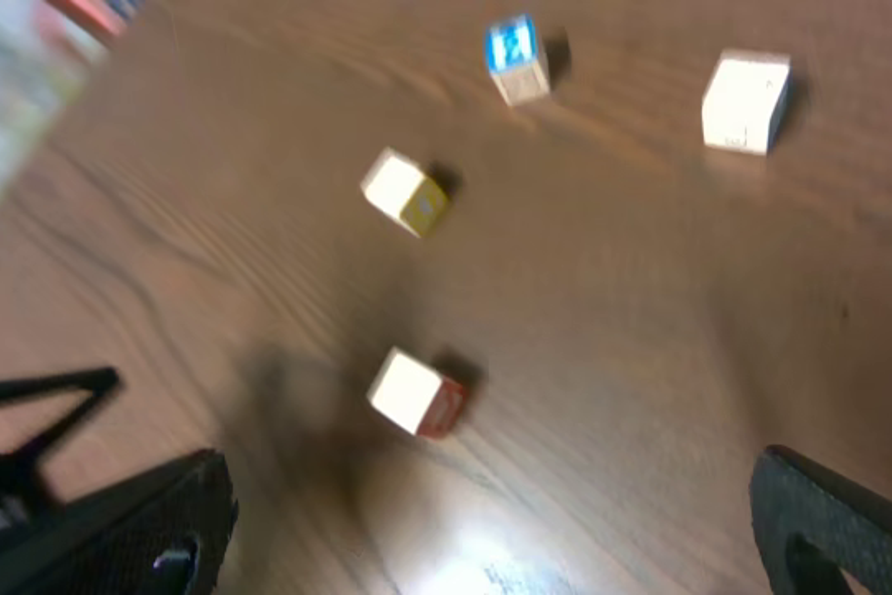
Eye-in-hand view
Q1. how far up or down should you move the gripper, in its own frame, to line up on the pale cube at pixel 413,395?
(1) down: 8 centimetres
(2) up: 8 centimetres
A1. (1) down: 8 centimetres

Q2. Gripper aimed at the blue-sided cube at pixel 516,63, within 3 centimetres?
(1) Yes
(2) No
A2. (2) No

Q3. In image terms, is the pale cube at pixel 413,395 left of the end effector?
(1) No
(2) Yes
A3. (2) Yes

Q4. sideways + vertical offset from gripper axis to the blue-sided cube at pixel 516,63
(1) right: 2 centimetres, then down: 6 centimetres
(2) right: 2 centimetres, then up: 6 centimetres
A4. (2) right: 2 centimetres, then up: 6 centimetres

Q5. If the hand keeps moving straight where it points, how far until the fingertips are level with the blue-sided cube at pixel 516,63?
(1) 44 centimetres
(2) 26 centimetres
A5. (2) 26 centimetres

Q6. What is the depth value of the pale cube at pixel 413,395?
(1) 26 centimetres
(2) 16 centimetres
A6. (1) 26 centimetres

